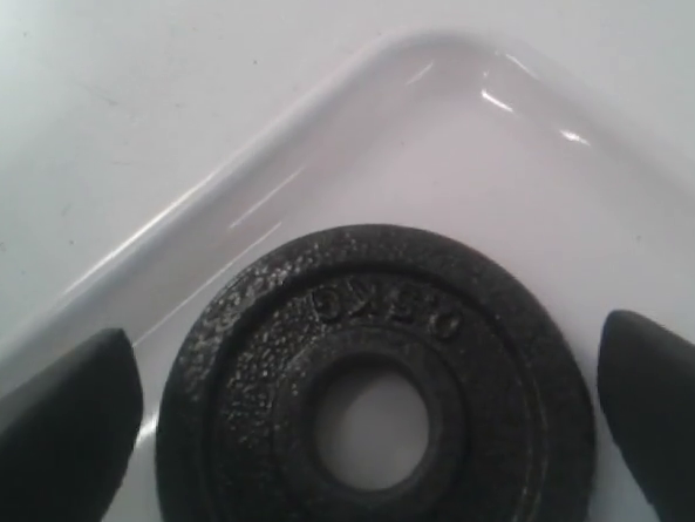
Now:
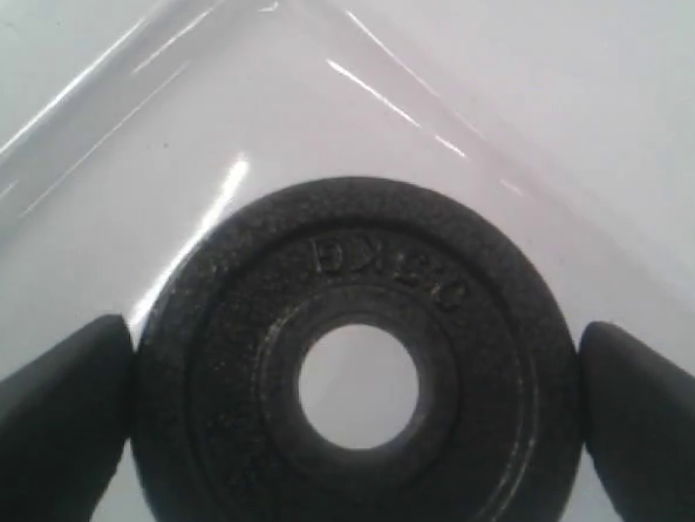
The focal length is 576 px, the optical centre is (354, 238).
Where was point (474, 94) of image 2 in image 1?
out of view
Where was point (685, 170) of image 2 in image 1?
out of view
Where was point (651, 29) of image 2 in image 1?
out of view
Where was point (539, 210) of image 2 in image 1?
out of view
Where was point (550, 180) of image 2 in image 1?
out of view
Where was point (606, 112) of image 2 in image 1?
out of view
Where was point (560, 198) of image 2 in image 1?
out of view
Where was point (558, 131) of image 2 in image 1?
out of view
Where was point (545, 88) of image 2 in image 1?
out of view
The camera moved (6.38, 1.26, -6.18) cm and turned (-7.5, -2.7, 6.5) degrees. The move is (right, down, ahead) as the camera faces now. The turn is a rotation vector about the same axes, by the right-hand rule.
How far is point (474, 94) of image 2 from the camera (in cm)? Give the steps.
Same point in image 1: out of view, so can't triangulate
Depth ≈ 20.6 cm
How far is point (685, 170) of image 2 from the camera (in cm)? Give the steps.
Same point in image 1: out of view, so can't triangulate
Depth ≈ 19.0 cm
